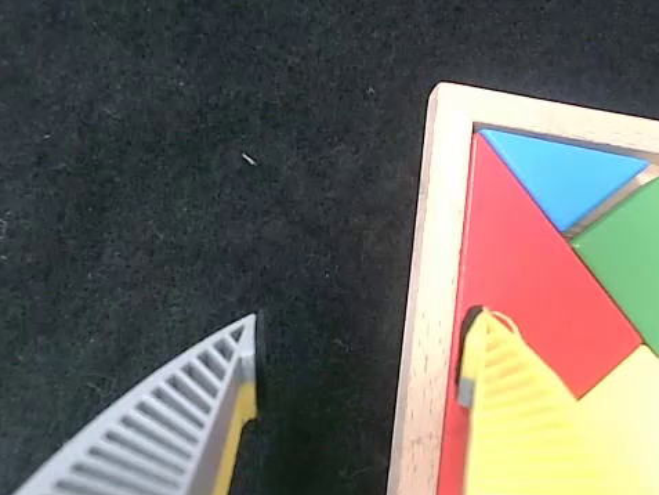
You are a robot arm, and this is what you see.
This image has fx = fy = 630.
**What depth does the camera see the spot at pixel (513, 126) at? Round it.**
0.17 m

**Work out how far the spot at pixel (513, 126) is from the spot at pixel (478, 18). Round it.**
0.04 m

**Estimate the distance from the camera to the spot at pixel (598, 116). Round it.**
0.17 m

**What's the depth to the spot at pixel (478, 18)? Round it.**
0.18 m

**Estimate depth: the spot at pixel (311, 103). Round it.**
0.17 m

